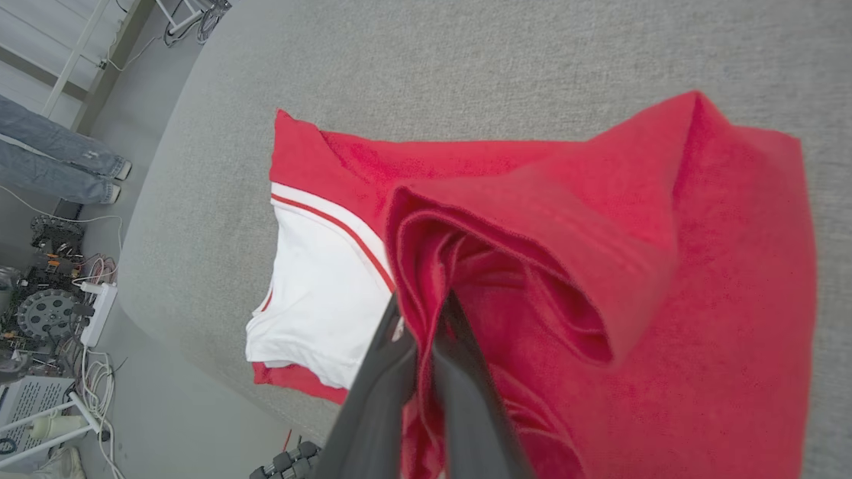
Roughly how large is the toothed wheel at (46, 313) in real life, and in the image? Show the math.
Actual size: about 26.7 cm
Endpoints: (39, 339), (53, 289)
Size in the image = sqrt((53 - 39)^2 + (339 - 289)^2) = 52 px
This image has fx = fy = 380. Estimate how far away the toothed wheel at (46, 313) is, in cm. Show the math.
Depth = focal length * actual size / size in the image = 380 * 26.7 / 52 = 195.1 cm
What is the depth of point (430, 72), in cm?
25.2
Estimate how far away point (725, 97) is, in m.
0.154
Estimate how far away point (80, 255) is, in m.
2.170
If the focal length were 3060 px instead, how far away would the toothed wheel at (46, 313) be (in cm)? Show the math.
Depth = focal length * actual size / size in the image = 3060 * 26.7 / 52 = 1571.2 cm
